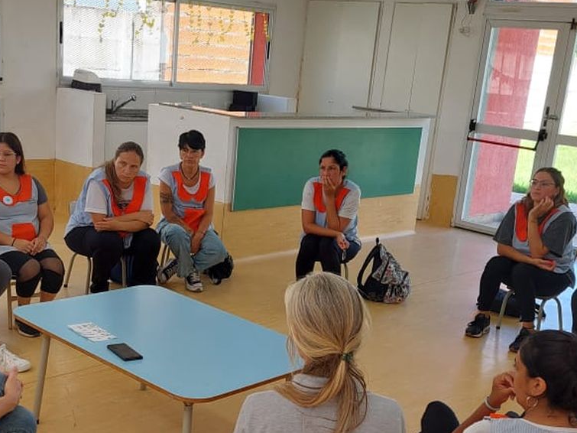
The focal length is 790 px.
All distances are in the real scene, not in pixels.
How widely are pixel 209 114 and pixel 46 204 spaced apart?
1824 millimetres

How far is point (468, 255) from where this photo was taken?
714 cm

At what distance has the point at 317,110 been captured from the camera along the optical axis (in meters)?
9.41

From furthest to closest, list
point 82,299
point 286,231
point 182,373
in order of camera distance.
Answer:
1. point 286,231
2. point 82,299
3. point 182,373

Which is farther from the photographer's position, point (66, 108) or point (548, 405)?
point (66, 108)

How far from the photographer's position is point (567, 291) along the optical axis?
6245mm

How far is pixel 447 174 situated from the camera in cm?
843

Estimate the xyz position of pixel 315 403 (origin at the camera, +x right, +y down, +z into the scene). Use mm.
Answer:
(60, 422, 1751)

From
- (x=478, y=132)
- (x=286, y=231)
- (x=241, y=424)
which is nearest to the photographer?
(x=241, y=424)

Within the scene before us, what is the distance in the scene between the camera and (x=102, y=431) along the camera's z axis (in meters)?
3.20

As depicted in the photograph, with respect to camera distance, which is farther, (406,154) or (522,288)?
(406,154)

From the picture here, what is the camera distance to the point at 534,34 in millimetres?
7729

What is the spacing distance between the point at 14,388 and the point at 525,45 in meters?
6.74

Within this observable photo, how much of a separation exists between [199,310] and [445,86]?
5.61 meters

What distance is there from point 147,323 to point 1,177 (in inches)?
64.4

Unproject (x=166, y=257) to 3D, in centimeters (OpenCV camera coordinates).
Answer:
(-84, 28, 537)

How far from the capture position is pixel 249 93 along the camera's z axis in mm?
8828

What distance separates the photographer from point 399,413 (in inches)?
73.2

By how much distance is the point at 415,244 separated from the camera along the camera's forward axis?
7.42 m

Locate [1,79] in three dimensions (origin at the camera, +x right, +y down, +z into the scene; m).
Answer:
(-2.53, -1.20, 6.96)

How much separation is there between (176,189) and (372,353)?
175cm

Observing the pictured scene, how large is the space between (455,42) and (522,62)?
73cm

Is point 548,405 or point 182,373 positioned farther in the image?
point 182,373
